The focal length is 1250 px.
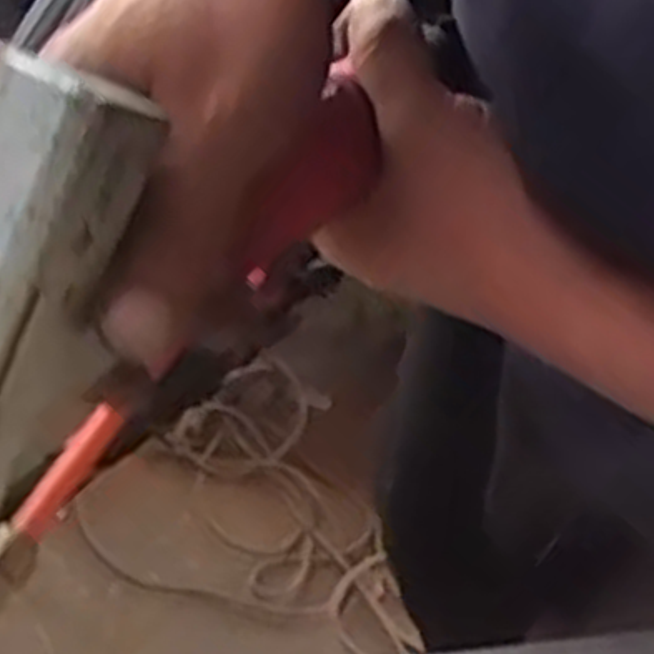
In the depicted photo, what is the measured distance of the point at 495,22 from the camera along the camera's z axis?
1.259 ft

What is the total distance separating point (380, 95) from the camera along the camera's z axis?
38.0 centimetres

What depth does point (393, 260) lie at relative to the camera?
0.383 m

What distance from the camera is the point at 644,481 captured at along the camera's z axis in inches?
21.11

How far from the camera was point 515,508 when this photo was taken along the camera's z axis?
0.639 metres

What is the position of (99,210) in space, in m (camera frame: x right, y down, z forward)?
(-0.050, -0.025, 0.269)

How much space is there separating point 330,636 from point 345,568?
0.085 meters

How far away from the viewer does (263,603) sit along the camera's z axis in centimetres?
143.8

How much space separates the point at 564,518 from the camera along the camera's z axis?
1.912 feet

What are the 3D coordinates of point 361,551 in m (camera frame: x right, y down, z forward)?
(0.036, 0.255, 1.500)

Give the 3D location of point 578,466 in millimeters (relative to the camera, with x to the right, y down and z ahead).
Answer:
(106, 58, 566)

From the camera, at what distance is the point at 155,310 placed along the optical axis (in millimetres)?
287

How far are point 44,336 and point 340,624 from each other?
1.217 metres

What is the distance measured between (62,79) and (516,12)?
0.161 metres

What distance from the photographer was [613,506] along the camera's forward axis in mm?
553

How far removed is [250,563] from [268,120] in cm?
118.9

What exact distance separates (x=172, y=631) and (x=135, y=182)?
3.852 ft
